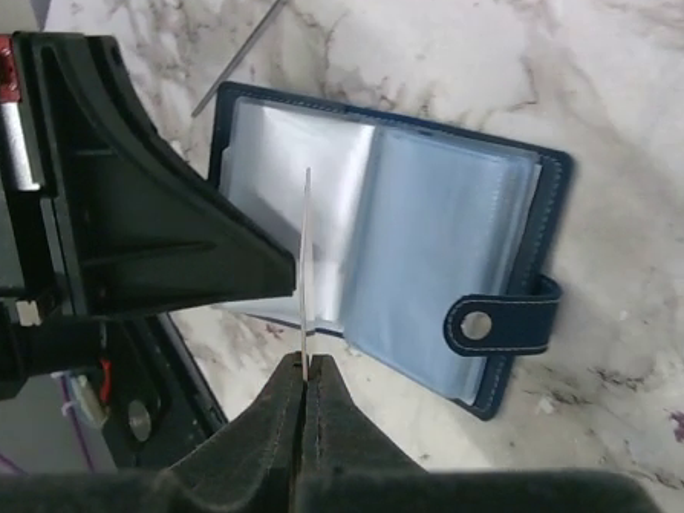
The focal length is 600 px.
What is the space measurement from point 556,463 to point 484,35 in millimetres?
159

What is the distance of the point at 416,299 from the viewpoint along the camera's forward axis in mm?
238

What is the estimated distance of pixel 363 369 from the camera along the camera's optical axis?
0.28 meters

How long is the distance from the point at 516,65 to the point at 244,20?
0.544ft

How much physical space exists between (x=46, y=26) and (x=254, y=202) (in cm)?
37.4

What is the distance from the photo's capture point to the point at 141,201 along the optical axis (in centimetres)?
22.0

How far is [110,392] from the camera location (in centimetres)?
45.4

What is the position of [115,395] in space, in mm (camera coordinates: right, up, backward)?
(-173, -107, -452)

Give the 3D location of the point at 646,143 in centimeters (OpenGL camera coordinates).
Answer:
(9.5, 3.5, -18.9)

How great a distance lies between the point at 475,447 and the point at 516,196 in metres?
0.10

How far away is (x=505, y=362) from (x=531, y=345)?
0.02 meters

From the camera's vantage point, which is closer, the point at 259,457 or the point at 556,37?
the point at 259,457

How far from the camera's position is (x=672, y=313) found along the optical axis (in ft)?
0.61

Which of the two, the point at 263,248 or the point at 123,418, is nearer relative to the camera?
the point at 263,248

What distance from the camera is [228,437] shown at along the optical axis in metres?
0.09

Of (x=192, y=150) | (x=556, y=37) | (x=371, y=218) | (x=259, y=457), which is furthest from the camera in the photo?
(x=192, y=150)

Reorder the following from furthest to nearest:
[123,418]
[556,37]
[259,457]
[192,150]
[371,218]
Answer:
[123,418]
[192,150]
[371,218]
[556,37]
[259,457]

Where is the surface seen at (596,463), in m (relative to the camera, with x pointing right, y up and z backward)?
(0.088, -0.072, -0.204)

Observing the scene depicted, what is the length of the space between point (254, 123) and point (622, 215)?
0.459 feet

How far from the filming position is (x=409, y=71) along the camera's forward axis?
0.25m

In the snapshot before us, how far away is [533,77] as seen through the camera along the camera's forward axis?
0.699 feet

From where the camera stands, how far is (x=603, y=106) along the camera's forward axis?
197mm

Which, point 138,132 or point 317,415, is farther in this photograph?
point 138,132
